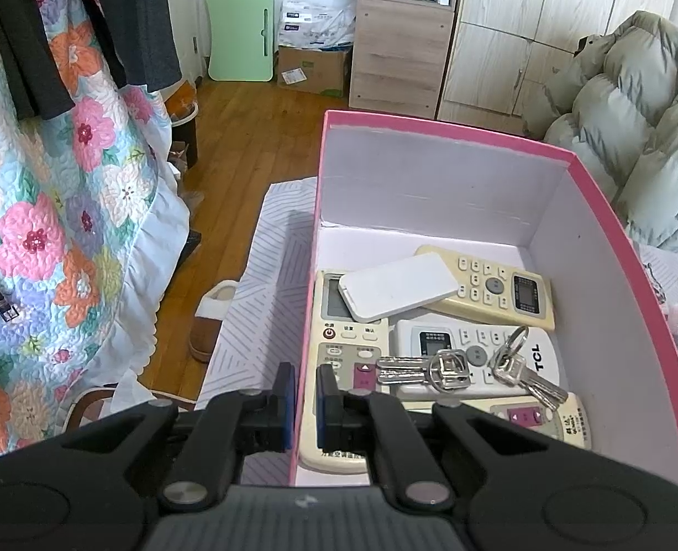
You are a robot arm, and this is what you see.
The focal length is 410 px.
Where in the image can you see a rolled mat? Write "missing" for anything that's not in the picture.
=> missing
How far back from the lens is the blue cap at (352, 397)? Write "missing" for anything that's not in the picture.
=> missing
